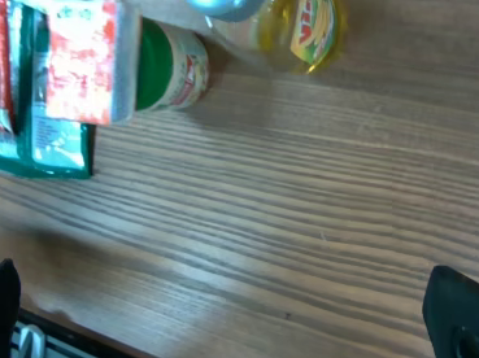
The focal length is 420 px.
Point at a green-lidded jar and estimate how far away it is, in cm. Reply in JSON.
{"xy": [171, 75], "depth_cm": 28.1}
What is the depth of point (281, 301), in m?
0.327
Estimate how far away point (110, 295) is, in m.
0.399
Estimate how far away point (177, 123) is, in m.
0.354
